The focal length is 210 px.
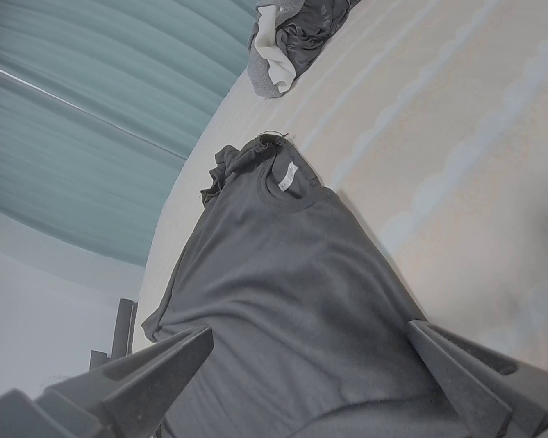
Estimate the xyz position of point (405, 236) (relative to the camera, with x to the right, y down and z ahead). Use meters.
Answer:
(0.072, 0.010, 0.103)

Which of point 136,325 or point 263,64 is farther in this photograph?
point 136,325

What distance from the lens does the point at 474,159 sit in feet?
0.264

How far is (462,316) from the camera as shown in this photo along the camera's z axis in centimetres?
6.6

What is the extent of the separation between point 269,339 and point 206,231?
0.770 feet

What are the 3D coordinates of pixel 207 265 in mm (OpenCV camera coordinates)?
(-98, 67, 304)

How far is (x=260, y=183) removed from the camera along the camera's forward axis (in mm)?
251

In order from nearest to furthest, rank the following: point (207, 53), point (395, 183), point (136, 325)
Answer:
1. point (395, 183)
2. point (136, 325)
3. point (207, 53)

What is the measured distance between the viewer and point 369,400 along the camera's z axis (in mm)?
76

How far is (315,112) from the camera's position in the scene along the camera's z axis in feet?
0.763

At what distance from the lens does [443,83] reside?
107mm

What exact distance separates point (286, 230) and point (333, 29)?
374 mm

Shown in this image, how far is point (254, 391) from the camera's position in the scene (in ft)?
0.486

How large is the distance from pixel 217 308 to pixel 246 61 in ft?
5.423

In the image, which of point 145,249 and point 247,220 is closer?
point 247,220

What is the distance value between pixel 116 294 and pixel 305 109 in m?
2.799

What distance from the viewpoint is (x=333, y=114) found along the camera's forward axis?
0.201 m

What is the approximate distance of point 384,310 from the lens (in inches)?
3.84

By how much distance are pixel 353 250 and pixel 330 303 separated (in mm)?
37

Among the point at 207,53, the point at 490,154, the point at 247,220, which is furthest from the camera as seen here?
the point at 207,53

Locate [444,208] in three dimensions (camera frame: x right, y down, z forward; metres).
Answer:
(0.088, -0.006, 0.089)

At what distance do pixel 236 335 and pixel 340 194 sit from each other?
16.4cm

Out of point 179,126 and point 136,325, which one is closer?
point 136,325
